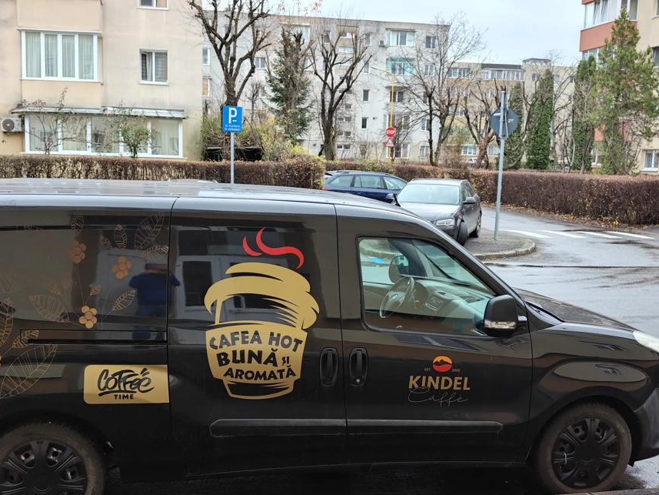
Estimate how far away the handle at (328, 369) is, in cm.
419.5
